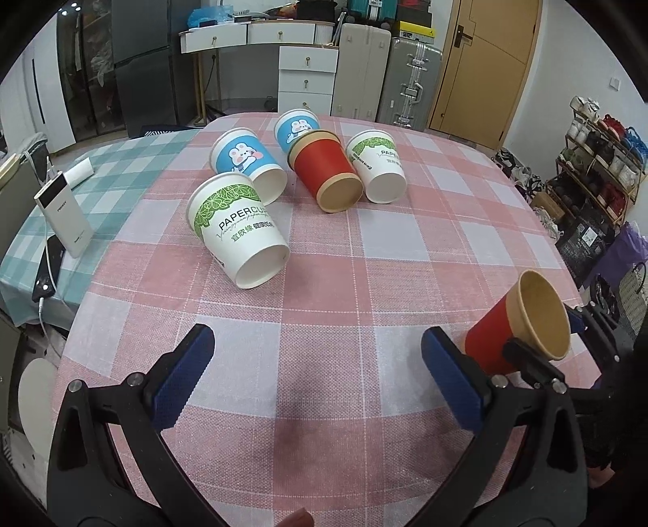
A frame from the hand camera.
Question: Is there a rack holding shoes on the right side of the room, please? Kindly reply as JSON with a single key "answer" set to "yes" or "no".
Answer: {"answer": "yes"}

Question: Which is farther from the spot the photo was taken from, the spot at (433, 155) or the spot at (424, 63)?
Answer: Looks like the spot at (424, 63).

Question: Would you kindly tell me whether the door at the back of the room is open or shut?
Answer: Shut

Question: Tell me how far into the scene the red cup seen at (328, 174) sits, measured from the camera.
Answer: Depth: 29 centimeters.

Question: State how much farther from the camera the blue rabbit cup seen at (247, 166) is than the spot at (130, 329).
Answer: 8 centimeters, approximately.

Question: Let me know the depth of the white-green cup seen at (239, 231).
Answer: Maybe 20 centimeters.

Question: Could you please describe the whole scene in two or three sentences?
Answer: Several paper cups in different designs stand on a table covered with a checked cloth, and black gripper jaws reach in from the bottom of the view, with another cup by the jaws on the right. Behind the table are a white desk with drawers, suitcases and a closed door. A rack full of shoes stands by the wall on the right.

